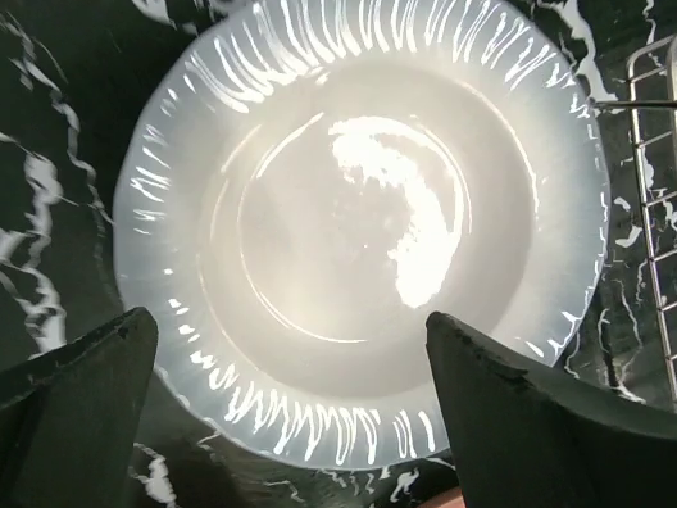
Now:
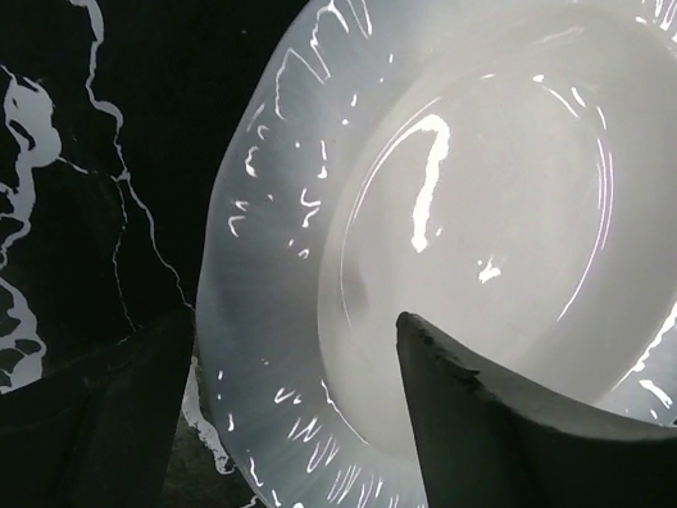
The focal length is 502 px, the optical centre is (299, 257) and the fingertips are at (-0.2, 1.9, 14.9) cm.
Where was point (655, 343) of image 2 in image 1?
[514, 304]
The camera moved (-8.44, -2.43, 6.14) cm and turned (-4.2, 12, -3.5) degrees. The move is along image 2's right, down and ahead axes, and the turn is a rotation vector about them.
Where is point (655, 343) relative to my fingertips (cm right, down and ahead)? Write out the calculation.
Same point in image 1: (514, 304)
Lens distortion: small
With the camera's turn undone = (514, 304) rotated by (4.2, -12, 3.5) degrees = (396, 274)
Shift in x = 396 − 655 = -259 px
Pixels from centre = 396 − 299 = 97 px
Depth = (focal length × move right − pixels from centre × move ahead) ÷ shift = (502 × (-8.44) − 97 × 6.14) ÷ (-259) = (-4236.88 − 595.58) ÷ (-259) = -4832.46 ÷ (-259) = 18.7 cm
Right of the camera ≈ 13.5 cm
Down from the camera ≈ 3.2 cm
Offset = (right, down, depth) − fingertips = (13.5, 3.2, 18.7) − (-0.2, 1.9, 14.9) = (13.7, 1.3, 3.8) cm
Between the fingers? no
